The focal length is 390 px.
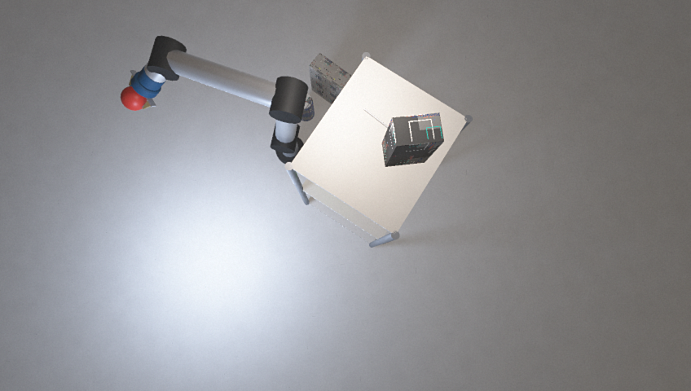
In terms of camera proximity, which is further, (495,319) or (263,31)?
(263,31)

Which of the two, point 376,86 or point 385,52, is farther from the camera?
point 385,52

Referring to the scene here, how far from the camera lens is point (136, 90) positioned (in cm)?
116.9

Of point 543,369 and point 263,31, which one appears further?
point 263,31

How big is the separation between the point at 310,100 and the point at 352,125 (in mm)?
536

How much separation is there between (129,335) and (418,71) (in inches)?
59.16

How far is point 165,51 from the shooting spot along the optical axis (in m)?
1.090

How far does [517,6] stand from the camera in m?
1.664

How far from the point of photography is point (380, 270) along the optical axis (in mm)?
1466

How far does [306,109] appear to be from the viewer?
1.437m

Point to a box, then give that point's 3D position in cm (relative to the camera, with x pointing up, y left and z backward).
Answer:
(411,139), at (10.9, -13.0, -75.9)

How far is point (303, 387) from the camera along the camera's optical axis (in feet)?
4.565

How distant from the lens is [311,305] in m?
1.438

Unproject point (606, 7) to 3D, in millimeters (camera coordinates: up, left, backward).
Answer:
(811, -1128, -1675)

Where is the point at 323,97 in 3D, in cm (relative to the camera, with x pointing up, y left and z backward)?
(39.4, 8.7, -155.6)

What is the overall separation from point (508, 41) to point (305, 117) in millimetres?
923

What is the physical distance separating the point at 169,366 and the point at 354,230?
82.7 centimetres

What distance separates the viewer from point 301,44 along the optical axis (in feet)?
5.278
